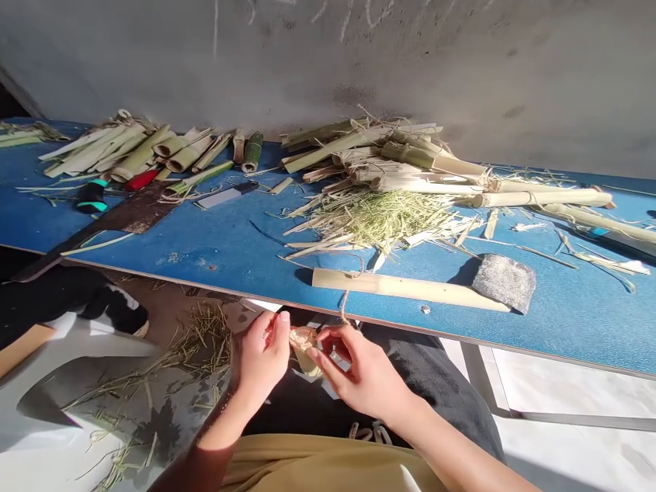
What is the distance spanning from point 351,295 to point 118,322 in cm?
100.2

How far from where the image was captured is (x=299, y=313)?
53.2 cm

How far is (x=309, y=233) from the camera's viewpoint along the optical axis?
399mm

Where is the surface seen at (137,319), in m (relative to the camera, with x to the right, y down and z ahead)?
(-0.778, 0.396, 0.937)

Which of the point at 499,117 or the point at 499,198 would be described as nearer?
the point at 499,198

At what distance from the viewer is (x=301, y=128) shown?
65.9 cm

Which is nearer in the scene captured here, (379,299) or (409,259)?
(379,299)

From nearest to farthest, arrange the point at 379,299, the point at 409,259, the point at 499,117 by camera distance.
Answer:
the point at 379,299 → the point at 409,259 → the point at 499,117

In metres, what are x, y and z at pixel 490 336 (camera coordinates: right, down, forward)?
(0.182, 0.135, 0.298)

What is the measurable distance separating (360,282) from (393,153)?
378mm

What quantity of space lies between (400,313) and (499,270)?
17.4 centimetres

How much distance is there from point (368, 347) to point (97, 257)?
40.1 centimetres

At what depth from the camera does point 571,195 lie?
489 mm

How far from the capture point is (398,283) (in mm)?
326

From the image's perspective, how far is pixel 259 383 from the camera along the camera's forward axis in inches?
10.73

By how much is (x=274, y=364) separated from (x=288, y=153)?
0.62m

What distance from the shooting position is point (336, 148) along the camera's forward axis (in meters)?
0.50

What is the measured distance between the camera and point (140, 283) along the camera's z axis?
1.19 m

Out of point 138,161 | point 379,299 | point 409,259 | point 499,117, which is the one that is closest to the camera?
point 379,299

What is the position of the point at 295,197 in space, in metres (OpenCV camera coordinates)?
(-0.064, -0.127, 0.478)

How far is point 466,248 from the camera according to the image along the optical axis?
0.41 m

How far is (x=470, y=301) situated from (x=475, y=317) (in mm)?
26

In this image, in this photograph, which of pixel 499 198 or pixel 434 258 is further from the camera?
pixel 499 198
